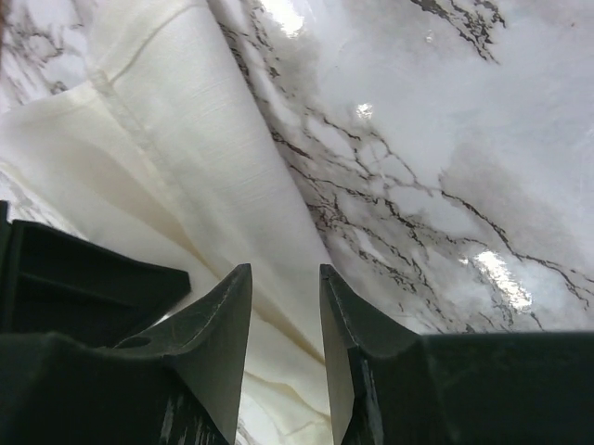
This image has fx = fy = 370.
What's the depth of pixel (64, 187) in this frame (cm)? Use a full sentence.
Pixel (64, 187) appears at a camera distance of 18.2cm.
What's the depth of pixel (224, 222) in this frame (cm)? Use a full sentence.
Pixel (224, 222) appears at a camera distance of 17.2cm.
What's the depth of pixel (368, 347) in this frame (cm)? Use a full sentence.
Pixel (368, 347) appears at a camera distance of 6.8cm.
What's the depth of pixel (361, 190) in this frame (cm)? Use a full sentence.
Pixel (361, 190) appears at a camera distance of 15.0cm.
What's the depth of pixel (266, 191) in this frame (cm)? Use a full sentence.
Pixel (266, 191) appears at a camera distance of 15.7cm.
What's the depth of pixel (164, 128) in this frame (cm)? Use a full sentence.
Pixel (164, 128) appears at a camera distance of 16.0cm.
